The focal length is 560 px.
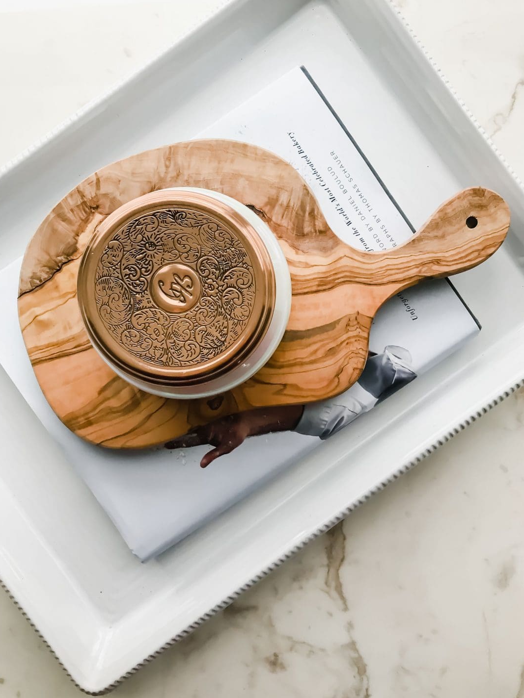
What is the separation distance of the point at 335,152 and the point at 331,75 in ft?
0.29

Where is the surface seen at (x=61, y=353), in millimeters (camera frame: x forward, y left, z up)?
(474, 169, -4)

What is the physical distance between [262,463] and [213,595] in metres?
0.13

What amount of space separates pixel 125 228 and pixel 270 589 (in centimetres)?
39

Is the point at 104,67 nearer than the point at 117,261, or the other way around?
the point at 117,261

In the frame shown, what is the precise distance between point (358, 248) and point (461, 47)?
0.26m

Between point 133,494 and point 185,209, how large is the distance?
0.84 ft

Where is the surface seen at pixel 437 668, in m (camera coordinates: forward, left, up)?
(0.58, -0.18, -0.33)

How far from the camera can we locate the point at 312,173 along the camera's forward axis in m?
0.52

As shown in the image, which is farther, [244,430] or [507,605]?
[507,605]

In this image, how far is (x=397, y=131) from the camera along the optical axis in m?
0.54

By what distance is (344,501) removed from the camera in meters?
0.50

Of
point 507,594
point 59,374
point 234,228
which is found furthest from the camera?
point 507,594

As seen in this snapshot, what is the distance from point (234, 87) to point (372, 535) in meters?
0.47

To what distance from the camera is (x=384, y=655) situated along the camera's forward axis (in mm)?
583

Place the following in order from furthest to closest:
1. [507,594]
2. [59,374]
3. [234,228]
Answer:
[507,594], [59,374], [234,228]

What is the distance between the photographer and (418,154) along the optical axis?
0.53m

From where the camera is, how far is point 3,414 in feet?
1.77

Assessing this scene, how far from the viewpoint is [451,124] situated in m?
0.52

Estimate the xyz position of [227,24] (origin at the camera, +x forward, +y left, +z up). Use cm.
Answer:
(53, 3, 31)

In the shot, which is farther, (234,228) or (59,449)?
(59,449)

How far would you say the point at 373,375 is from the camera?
0.50m

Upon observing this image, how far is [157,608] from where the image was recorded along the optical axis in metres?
0.52
